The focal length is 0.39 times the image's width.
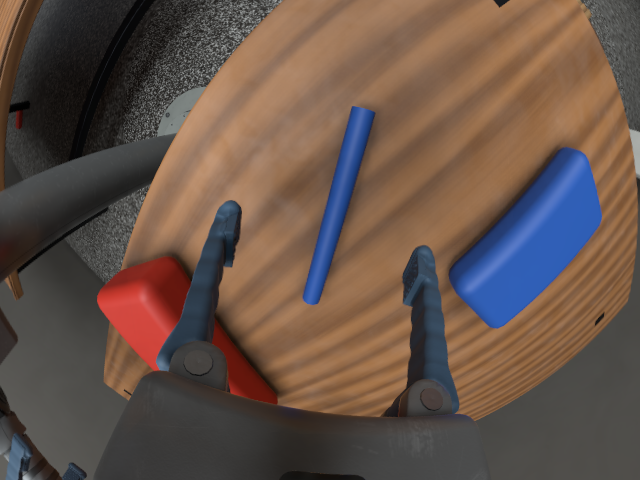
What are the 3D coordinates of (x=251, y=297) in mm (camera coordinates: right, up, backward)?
(-84, -71, -290)

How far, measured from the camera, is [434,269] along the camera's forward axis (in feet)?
0.50

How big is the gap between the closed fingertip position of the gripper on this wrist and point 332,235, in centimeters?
4.6

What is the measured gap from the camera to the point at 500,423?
2.498 ft

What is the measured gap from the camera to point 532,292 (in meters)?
0.20

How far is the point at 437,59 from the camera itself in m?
0.16

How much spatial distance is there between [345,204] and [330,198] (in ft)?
0.04

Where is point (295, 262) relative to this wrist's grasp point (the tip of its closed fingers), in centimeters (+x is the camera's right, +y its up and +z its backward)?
(-3.1, -2.3, -8.5)

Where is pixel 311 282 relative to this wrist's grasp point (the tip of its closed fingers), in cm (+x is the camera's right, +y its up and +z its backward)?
(-1.4, -4.2, -7.3)

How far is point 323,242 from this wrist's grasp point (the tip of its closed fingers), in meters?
0.05

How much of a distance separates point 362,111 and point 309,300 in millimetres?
192

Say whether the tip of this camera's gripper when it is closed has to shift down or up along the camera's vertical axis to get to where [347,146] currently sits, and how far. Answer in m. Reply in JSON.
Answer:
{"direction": "up", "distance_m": 0.076}

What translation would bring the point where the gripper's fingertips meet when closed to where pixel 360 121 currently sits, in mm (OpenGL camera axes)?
(27, 93, 2)

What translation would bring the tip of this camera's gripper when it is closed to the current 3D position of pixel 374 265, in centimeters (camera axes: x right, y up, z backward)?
(5.3, -2.6, -8.1)

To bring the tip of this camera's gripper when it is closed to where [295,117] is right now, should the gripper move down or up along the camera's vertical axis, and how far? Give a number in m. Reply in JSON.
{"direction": "up", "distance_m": 0.106}

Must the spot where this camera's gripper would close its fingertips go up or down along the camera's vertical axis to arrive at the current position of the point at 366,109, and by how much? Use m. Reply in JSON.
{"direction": "up", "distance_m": 0.102}

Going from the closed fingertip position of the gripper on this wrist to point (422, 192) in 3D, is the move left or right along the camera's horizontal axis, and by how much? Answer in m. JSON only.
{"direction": "right", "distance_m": 0.092}

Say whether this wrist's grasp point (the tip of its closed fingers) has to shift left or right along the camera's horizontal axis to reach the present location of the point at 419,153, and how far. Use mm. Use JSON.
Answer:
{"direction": "right", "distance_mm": 84}

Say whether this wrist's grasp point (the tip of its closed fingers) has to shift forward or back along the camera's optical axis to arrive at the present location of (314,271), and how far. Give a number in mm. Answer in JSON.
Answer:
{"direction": "forward", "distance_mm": 66}
